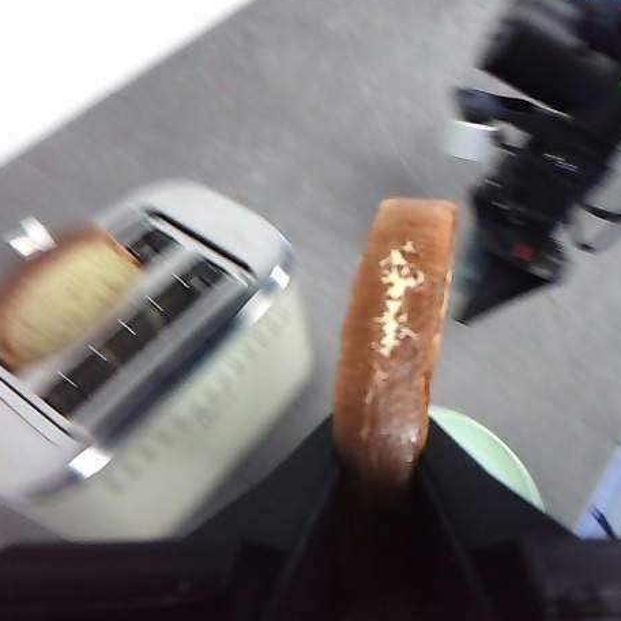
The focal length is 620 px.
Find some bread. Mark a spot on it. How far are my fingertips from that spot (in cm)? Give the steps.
Where the fingertips would meet: pixel (377, 421), depth ≈ 13.3 cm
Bread: pixel (66, 288), depth ≈ 41.1 cm
Forward = object depth - fingertip depth = 41.1 - 13.3 = 27.8 cm
Right of the fingertips ≈ -20.6 cm
Down from the fingertips ≈ -3.2 cm
Total distance = √(forward² + right² + down²) = √(27.8² + (-20.6)² + (-3.2)²) = 34.7 cm
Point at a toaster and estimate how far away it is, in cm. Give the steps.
Location: (112, 439)
Edges: (3, 502), (246, 210)
Span in pixels = √((246 - 3)² + (502 - 210)²) = 380 px
True span ≈ 25.1 cm
Depth = focal length × true span / span in pixels = 620 × 25.1 / 380 = 41.0 cm
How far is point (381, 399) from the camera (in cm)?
9.6
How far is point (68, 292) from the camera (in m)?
0.414
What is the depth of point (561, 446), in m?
0.562
